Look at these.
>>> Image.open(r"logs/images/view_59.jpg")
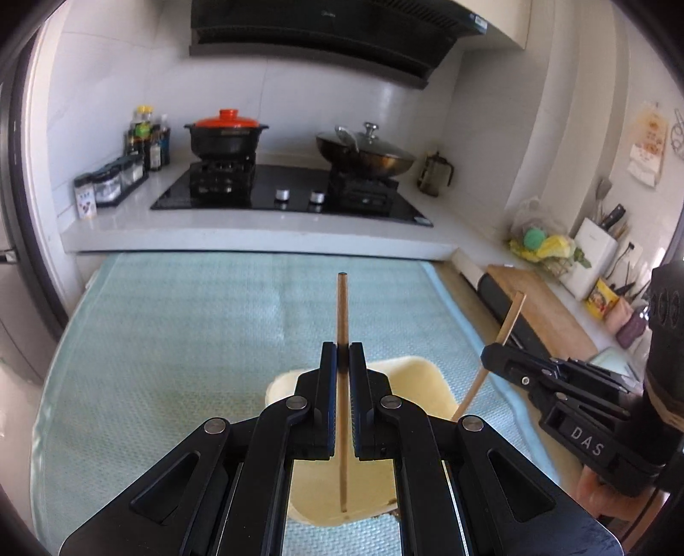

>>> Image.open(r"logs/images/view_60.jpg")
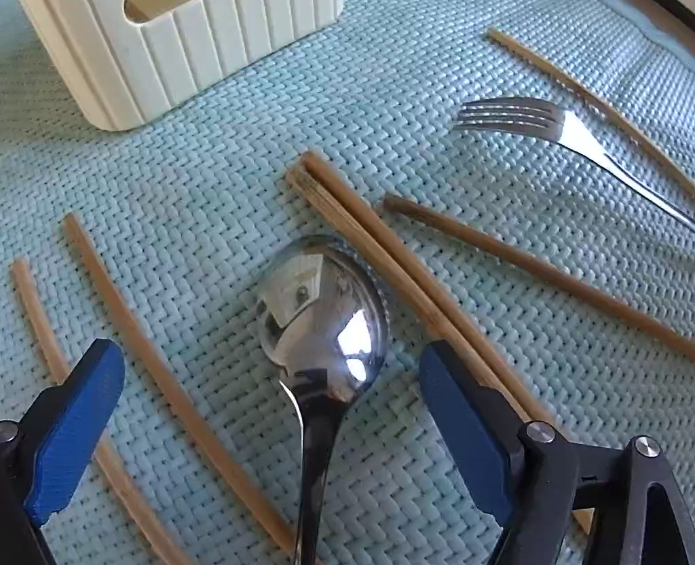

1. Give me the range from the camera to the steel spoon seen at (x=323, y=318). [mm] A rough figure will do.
Somewhere near 122 mm.
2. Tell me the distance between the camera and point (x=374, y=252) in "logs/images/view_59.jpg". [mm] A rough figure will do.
The camera is 599 mm from point (x=374, y=252) in "logs/images/view_59.jpg".
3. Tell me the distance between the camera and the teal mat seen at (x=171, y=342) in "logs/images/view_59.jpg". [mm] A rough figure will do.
That's 322 mm.
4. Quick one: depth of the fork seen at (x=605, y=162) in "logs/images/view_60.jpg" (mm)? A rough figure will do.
It's 153 mm away.
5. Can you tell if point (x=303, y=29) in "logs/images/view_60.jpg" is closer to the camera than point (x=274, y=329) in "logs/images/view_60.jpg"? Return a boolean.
false
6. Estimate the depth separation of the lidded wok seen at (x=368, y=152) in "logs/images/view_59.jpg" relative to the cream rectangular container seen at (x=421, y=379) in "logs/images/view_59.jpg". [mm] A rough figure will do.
Around 379 mm deeper.
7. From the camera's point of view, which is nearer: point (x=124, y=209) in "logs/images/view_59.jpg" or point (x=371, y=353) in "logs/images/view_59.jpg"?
That would be point (x=371, y=353) in "logs/images/view_59.jpg".
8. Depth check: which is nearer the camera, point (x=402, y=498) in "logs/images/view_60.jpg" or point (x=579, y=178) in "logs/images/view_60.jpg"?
Point (x=402, y=498) in "logs/images/view_60.jpg" sits closer.
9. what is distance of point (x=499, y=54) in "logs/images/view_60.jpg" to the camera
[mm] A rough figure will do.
196 mm from the camera.
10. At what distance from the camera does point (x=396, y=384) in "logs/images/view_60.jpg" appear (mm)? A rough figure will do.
Looks like 127 mm.
